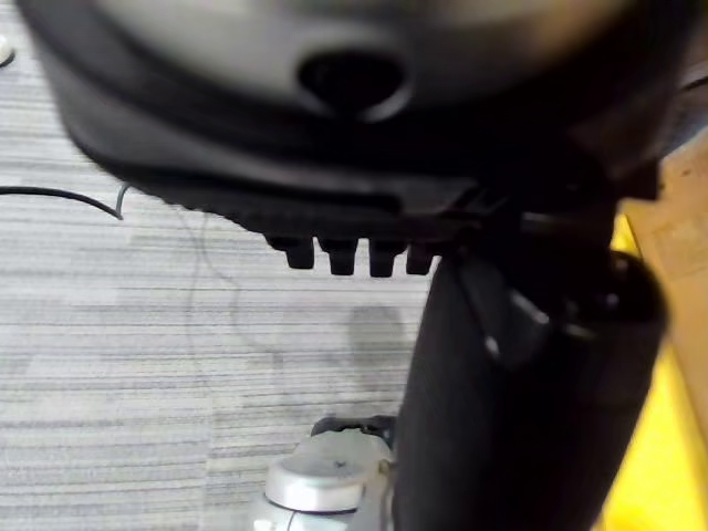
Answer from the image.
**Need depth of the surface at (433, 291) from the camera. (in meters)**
I'd estimate 0.067 meters.

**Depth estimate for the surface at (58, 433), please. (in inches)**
It's 19.6 inches away.

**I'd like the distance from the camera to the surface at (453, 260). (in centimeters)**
About 6.1 centimeters from the camera.

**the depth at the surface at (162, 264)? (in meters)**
Looks like 0.591 meters.

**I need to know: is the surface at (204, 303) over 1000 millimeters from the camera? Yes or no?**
no

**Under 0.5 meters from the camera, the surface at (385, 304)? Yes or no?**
no

